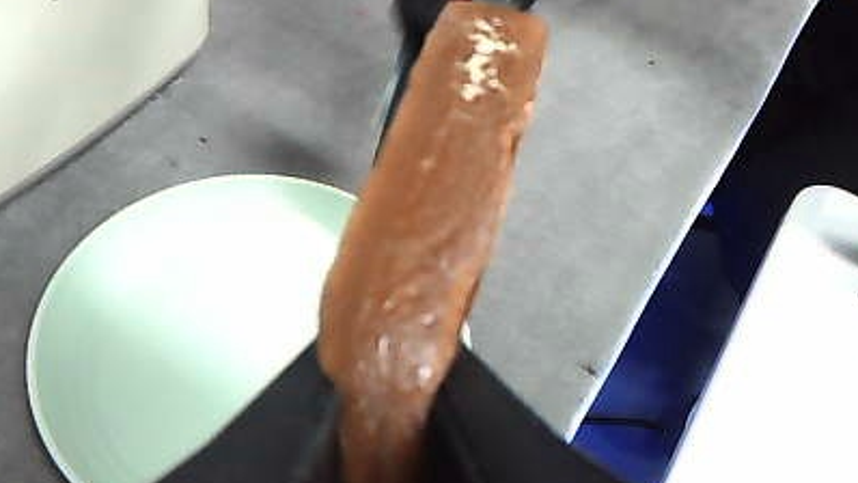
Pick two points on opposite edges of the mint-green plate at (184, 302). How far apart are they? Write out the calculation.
Real span ≈ 18.1 cm
Opposite edges: (43, 438), (311, 182)
Apparent span = √((311 - 43)² + (438 - 182)²) = 371 px
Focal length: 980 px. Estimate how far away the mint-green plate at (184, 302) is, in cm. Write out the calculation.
Depth = focal length × real span / apparent span = 980 × 18.1 / 371 = 47.8 cm
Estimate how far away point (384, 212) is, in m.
0.11
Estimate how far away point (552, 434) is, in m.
0.10
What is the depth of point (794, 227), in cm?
57.1
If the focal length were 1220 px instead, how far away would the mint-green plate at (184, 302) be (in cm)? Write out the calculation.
Depth = focal length × real span / apparent span = 1220 × 18.1 / 371 = 59.5 cm
